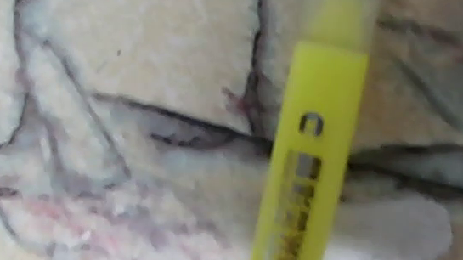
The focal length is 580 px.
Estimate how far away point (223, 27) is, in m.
0.127
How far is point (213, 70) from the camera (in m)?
0.129
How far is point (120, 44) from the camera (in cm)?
13.3
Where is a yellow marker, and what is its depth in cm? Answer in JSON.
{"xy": [324, 92], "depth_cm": 11.1}
